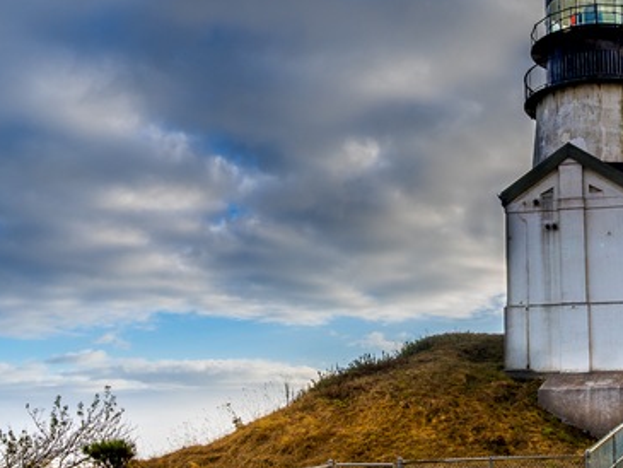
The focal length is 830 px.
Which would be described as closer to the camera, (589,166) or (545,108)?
(589,166)

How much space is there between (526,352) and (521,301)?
144 cm

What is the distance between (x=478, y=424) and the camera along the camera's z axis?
1964cm

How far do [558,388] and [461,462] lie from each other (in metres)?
5.88

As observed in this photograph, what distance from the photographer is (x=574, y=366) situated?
2227cm

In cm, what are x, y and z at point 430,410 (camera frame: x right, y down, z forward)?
(298, 439, 2053)

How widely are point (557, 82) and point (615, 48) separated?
2143 mm

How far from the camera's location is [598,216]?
22791 mm

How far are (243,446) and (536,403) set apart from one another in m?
7.57

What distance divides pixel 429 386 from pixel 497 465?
5541 mm

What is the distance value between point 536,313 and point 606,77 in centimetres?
834

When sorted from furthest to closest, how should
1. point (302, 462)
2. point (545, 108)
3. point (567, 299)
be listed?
point (545, 108) > point (567, 299) > point (302, 462)

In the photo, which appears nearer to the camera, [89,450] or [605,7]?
[89,450]

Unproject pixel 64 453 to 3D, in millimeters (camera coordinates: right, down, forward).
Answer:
(-5804, 5169, 20099)

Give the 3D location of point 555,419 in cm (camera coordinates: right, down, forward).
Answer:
(608, 462, 2035)

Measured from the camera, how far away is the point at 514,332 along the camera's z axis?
23.2 meters

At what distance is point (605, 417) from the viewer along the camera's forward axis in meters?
20.0

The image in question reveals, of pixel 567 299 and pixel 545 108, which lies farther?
pixel 545 108

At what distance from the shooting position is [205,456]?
21398 mm

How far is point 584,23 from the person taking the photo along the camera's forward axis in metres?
26.2

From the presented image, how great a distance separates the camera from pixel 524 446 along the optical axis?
18580mm

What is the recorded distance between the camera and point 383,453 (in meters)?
18.4

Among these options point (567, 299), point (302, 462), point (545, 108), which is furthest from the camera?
point (545, 108)
